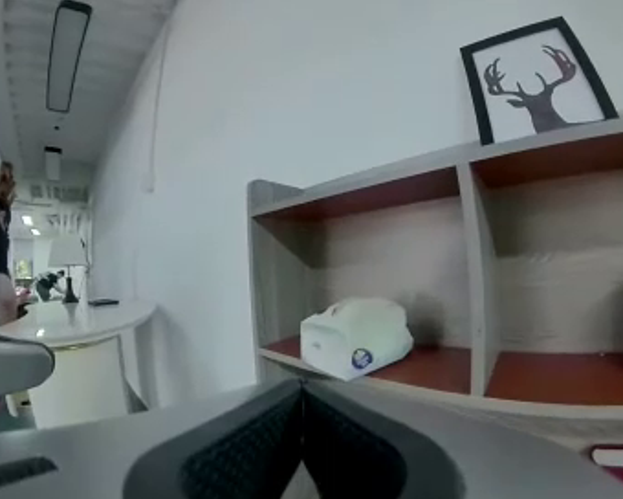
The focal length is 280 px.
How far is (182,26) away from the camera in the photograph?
1185 millimetres

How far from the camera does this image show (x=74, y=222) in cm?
408.3

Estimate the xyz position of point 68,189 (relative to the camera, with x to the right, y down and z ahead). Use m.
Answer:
(-4.092, -1.007, 3.747)

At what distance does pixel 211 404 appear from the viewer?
2.466ft

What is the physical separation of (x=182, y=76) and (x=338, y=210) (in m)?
1.156

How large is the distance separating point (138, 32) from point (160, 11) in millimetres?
277

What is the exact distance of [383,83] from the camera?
41.3cm

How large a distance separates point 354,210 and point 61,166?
194.93 inches

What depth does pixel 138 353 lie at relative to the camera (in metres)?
1.413

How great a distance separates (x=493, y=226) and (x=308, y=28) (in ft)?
1.889

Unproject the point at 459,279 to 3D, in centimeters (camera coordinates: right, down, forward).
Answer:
(19.4, 4.0, 33.8)

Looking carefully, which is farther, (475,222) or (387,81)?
(387,81)

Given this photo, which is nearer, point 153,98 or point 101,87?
point 153,98

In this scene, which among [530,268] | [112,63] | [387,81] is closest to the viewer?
[530,268]

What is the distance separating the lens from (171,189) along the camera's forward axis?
1.035m

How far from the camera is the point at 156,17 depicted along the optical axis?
4.793 ft

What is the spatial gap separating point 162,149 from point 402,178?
49.33 inches

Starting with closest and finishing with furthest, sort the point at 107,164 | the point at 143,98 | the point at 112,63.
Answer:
the point at 143,98 < the point at 112,63 < the point at 107,164

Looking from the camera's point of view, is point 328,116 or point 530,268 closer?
point 530,268

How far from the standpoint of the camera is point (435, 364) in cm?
29.0

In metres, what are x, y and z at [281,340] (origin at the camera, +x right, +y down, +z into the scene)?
(-0.050, 0.149, 0.441)

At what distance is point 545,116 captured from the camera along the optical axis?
229 millimetres

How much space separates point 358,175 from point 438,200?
0.472ft
